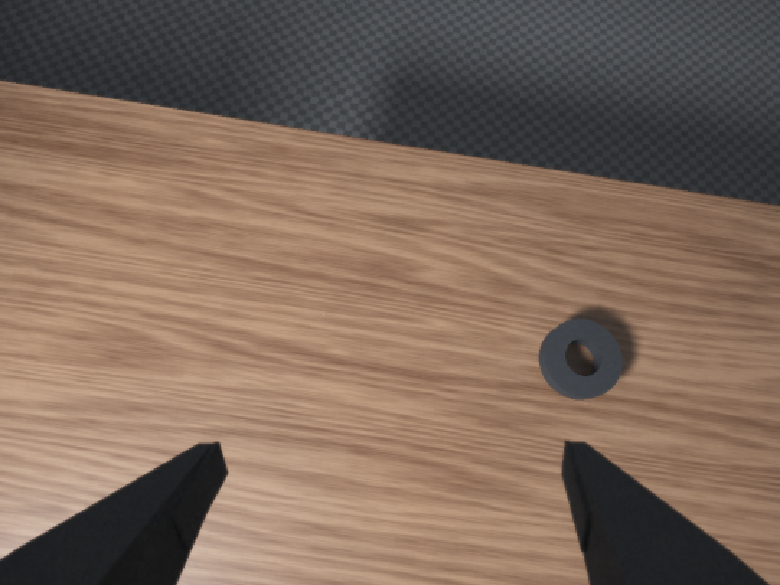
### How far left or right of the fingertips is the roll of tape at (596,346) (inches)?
right: 5.5 inches

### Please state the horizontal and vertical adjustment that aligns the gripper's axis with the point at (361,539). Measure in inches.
left: 2.2 inches / down: 10.4 inches

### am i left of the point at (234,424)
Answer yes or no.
no

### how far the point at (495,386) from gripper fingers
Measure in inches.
12.8 inches

